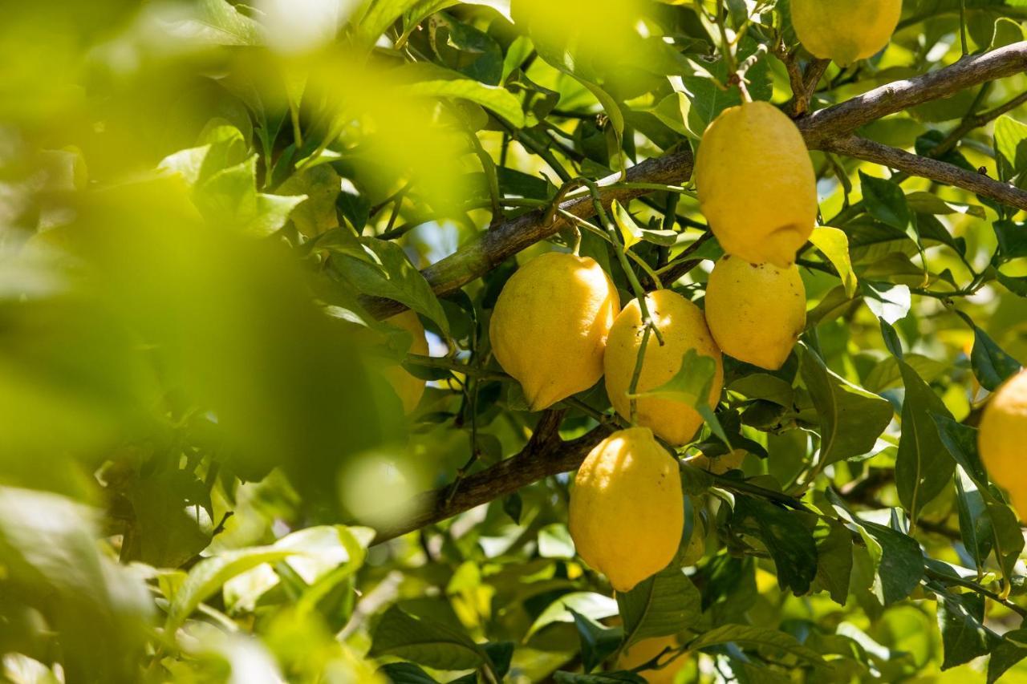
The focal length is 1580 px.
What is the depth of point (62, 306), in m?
0.493
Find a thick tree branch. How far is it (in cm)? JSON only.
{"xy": [536, 230], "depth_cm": 96.8}
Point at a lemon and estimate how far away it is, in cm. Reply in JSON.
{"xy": [757, 184], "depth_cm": 78.5}
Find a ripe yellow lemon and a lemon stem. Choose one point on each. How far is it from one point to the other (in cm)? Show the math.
Ripe yellow lemon: at (627, 507), depth ≈ 84.2 cm
Lemon stem: at (639, 371), depth ≈ 86.4 cm
Gap in the image plane ≈ 7.3 cm
Depth gap = 86.4 - 84.2 = 2.2 cm
Distance = sqrt(gap in the image plane^2 + depth gap^2) = sqrt(7.3^2 + 2.2^2) = 7.6 cm
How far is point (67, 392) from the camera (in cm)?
48.7
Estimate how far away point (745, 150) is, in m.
0.788
